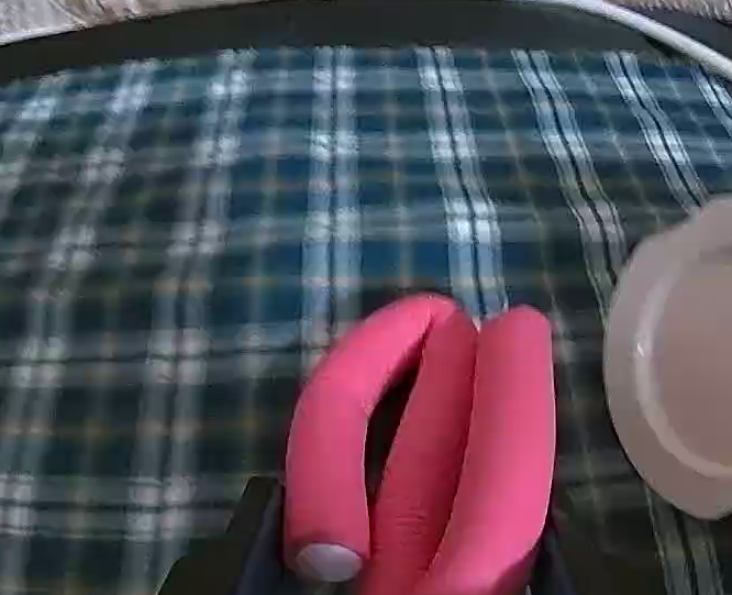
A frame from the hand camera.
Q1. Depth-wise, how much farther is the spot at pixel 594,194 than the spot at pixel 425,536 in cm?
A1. Approx. 9.6 centimetres.

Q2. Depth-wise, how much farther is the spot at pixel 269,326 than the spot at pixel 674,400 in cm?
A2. Approx. 3.2 centimetres.

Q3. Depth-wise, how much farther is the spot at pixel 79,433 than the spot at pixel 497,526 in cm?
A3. Approx. 5.3 centimetres.

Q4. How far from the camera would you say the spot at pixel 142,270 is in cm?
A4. Approx. 17.9 centimetres.

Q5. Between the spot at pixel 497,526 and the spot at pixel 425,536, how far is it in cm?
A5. Approx. 1.4 centimetres.

